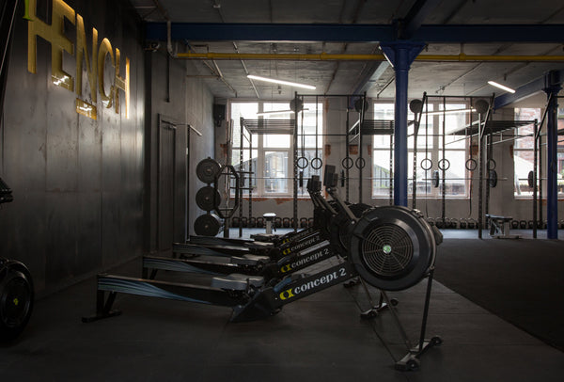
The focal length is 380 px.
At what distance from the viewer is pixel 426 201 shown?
1251 centimetres

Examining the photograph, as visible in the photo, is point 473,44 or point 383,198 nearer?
point 473,44

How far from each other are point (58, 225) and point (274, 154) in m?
9.48

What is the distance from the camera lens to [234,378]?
218 centimetres

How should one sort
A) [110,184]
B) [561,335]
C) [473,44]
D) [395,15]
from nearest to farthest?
[561,335] < [110,184] < [395,15] < [473,44]

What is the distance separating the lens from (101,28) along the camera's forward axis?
5066 mm

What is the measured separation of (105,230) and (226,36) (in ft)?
13.3

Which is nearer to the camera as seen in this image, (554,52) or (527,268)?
(527,268)

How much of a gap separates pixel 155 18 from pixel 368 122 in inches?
219

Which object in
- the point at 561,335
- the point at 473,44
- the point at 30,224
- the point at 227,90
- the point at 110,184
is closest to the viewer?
the point at 561,335

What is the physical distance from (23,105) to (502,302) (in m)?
4.98

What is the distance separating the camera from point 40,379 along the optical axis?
2.15m

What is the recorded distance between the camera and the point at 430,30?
7043 millimetres

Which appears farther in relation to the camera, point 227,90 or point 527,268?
point 227,90

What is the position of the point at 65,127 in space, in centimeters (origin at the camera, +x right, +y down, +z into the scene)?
(-237, -69, 421)

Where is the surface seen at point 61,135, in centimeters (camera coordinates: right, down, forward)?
(-238, -60, 414)

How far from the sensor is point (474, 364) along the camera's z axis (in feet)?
7.95

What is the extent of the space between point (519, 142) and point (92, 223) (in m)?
13.4

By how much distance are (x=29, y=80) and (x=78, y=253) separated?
1985mm

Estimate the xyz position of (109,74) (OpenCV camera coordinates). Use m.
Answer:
(-2.37, -1.59, 5.27)

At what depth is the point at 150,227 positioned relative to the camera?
262 inches

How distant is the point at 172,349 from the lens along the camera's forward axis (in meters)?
2.59

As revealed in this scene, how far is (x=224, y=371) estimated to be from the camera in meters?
2.27
